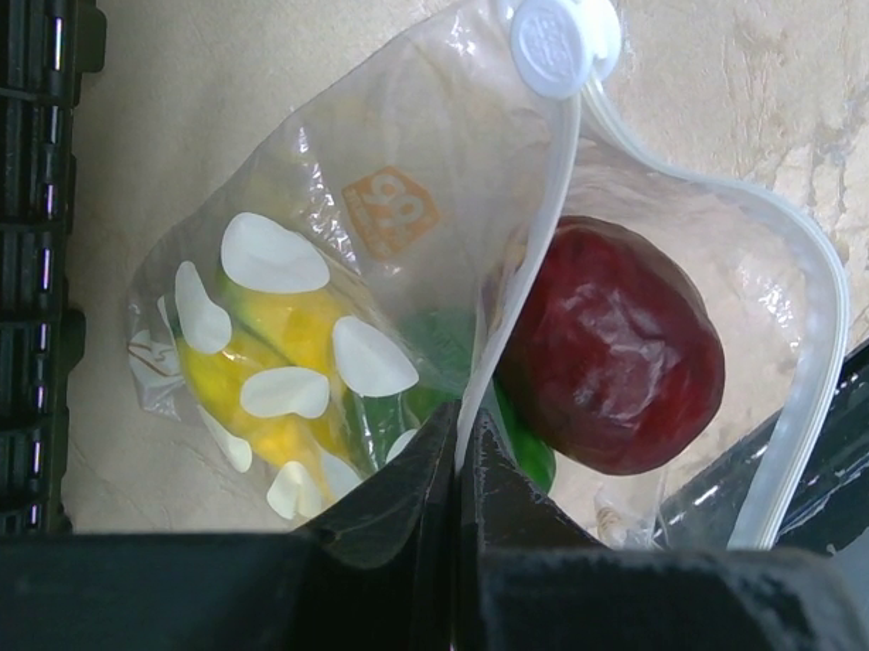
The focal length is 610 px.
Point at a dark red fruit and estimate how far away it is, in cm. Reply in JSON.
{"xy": [610, 374], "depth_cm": 17.7}
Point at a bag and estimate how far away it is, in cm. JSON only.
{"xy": [314, 304], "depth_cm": 19.5}
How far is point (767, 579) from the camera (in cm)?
3.4
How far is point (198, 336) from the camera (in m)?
0.198
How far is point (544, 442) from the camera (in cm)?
20.0
